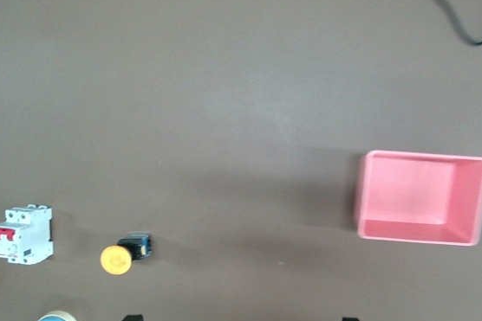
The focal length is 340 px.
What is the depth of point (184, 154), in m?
0.477
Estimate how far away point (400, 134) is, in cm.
45.7
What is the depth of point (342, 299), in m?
0.507
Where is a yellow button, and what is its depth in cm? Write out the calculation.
Location: (114, 258)
Edge pixels: (100, 260), (131, 260)
Apparent size = 131 - 100 = 31 px
Actual size ~ 4.1 cm
Distance = focal length * actual size / apparent size = 340 * 4.1 / 31 = 45.0 cm
